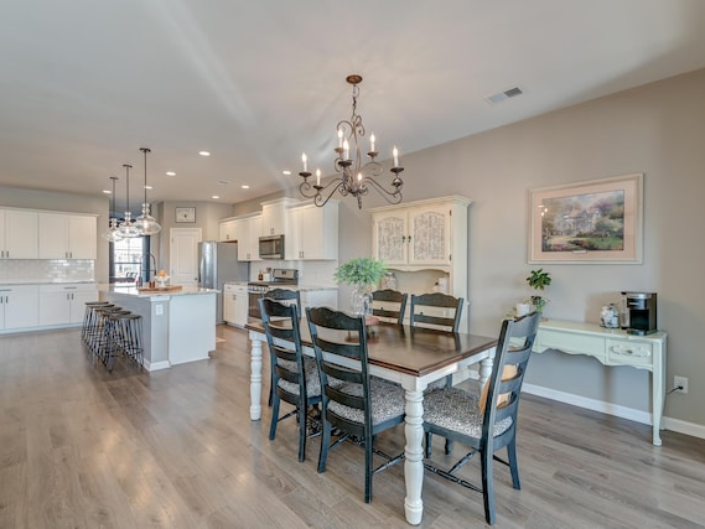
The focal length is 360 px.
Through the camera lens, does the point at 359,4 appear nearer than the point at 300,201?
Yes

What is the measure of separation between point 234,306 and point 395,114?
5.04 m

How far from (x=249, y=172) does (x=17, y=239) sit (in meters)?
4.69

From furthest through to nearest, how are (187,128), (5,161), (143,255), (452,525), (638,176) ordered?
(143,255), (5,161), (187,128), (638,176), (452,525)

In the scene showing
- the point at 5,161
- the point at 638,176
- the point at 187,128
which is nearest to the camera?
the point at 638,176

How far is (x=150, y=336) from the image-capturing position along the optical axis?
169 inches

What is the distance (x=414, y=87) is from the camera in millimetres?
2991

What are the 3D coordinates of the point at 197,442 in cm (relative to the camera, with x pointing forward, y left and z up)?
(256, 111, -128)

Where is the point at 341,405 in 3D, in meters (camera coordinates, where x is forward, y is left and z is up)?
(2.14, 0.07, -0.83)

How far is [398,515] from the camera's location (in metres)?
1.86

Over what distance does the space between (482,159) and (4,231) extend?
808cm

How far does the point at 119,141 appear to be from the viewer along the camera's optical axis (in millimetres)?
4190

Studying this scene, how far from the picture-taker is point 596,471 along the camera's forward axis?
7.55ft

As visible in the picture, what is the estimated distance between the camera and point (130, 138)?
4.07 metres

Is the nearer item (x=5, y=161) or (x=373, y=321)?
(x=373, y=321)

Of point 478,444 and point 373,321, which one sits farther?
point 373,321

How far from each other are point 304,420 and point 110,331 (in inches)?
167

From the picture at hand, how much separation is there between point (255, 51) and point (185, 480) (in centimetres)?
278

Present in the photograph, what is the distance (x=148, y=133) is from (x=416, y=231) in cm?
320

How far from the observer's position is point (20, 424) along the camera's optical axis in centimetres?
280

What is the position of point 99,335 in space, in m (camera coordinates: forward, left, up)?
(5.70, 4.06, -1.13)

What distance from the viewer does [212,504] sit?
6.31 feet

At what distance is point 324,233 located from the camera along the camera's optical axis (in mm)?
5604
